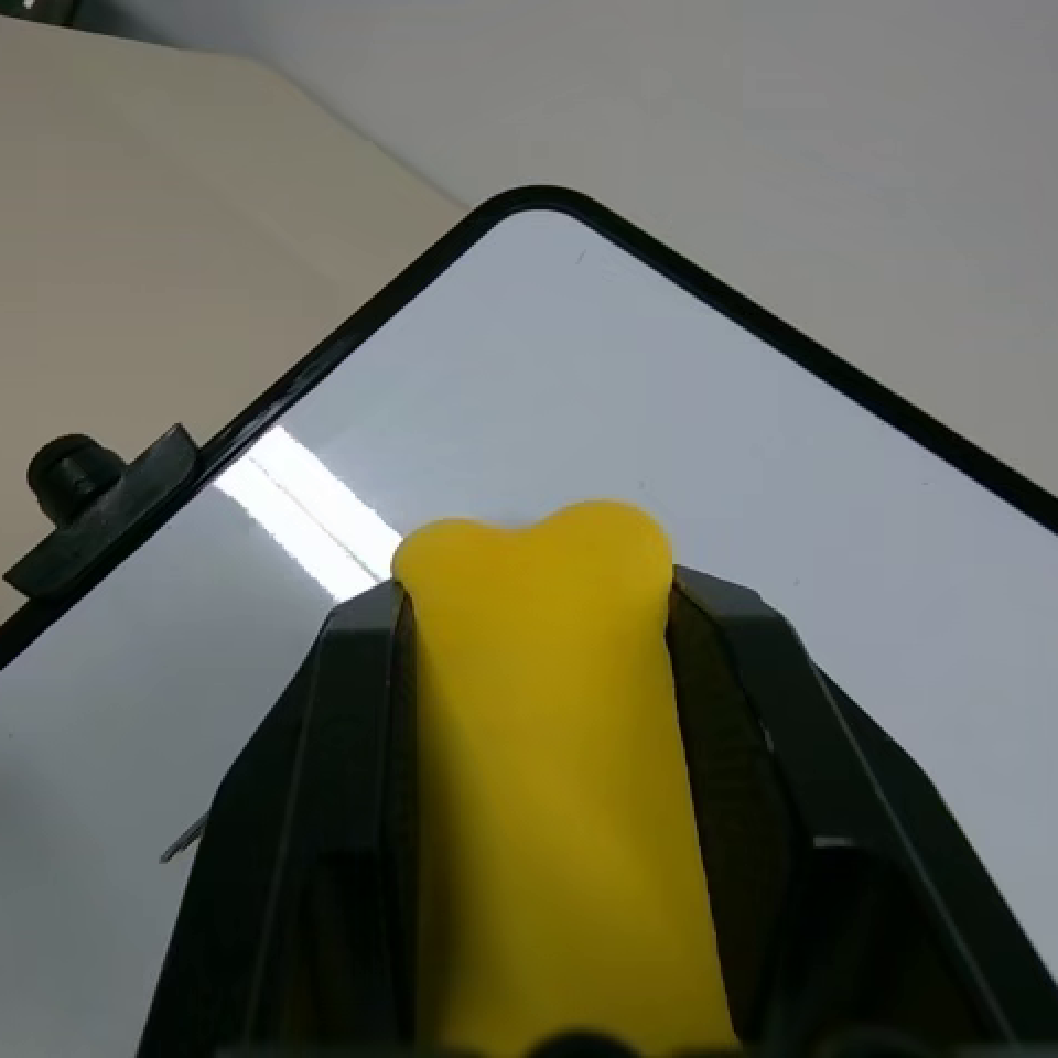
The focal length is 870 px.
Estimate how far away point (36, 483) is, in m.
0.128
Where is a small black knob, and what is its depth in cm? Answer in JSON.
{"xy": [71, 472], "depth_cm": 12.7}
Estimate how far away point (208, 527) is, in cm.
12.8
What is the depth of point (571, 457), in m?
0.129
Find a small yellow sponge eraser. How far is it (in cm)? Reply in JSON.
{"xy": [560, 887], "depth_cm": 8.4}
